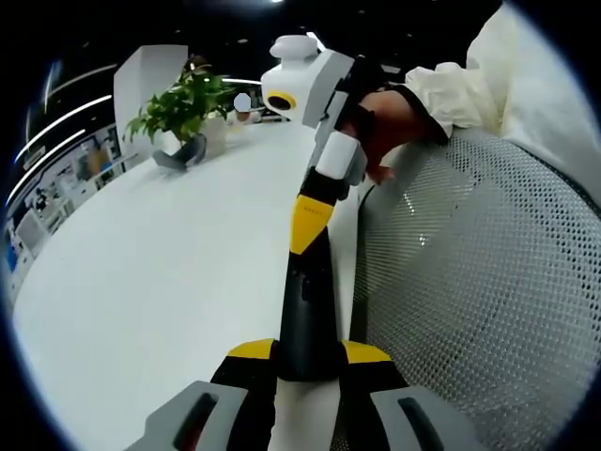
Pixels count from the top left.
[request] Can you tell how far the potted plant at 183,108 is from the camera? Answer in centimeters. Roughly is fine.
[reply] 38 centimetres
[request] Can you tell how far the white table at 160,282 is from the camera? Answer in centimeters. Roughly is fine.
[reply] 16 centimetres
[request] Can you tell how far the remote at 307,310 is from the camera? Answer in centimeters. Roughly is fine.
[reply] 12 centimetres
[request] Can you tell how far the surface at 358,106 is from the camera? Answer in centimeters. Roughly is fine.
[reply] 12 centimetres
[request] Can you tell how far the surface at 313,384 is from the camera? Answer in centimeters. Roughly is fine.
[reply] 10 centimetres
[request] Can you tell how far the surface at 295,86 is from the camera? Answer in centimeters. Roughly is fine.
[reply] 12 centimetres
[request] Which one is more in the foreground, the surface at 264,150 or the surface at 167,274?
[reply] The surface at 167,274
